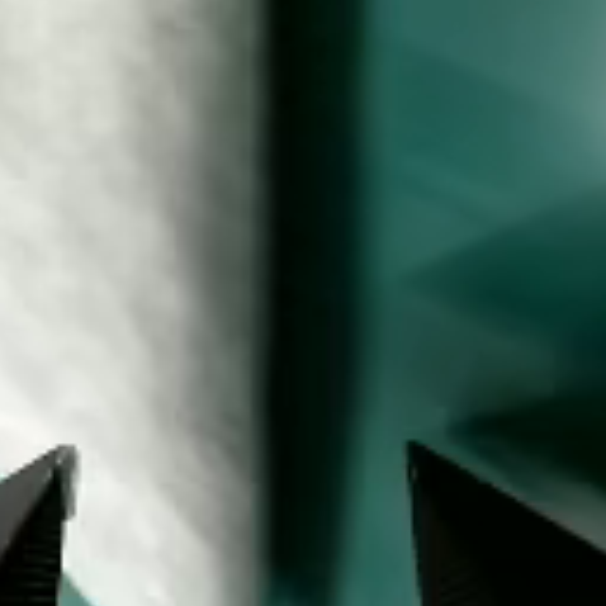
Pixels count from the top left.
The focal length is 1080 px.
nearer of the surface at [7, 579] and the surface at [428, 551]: the surface at [7, 579]
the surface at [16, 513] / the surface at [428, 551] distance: 6 centimetres
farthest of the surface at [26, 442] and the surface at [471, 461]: the surface at [26, 442]
